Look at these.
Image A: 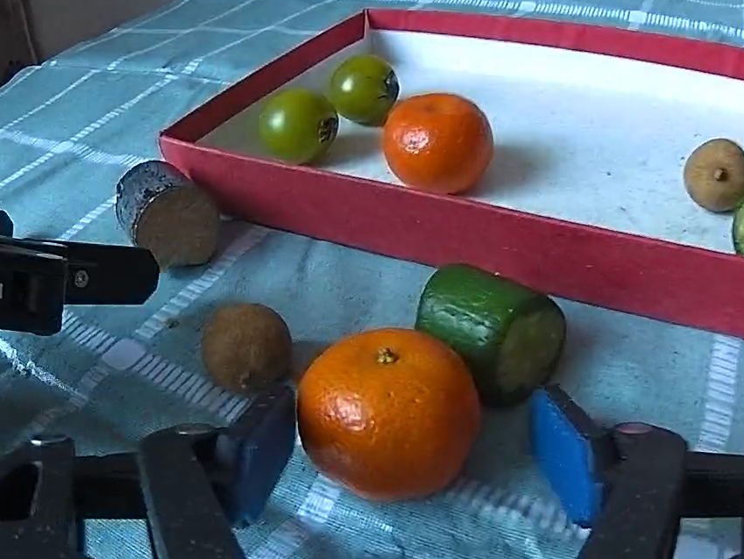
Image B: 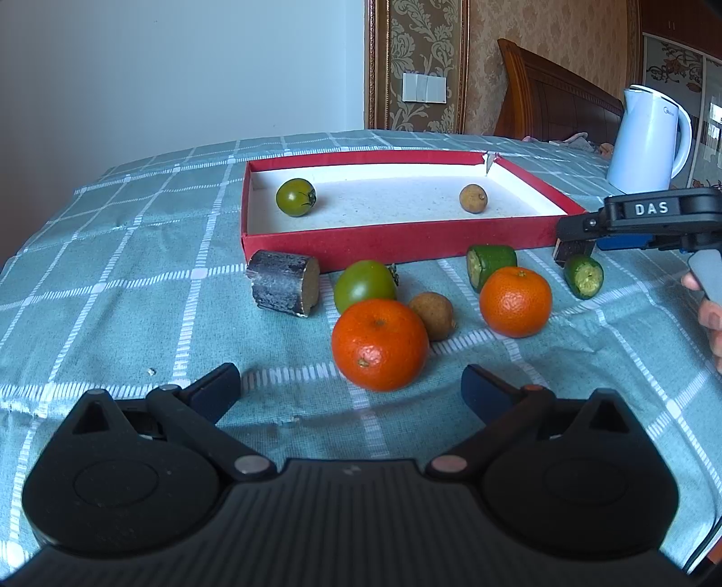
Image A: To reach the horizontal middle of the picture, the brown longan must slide right.
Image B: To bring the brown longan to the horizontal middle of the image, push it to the left.
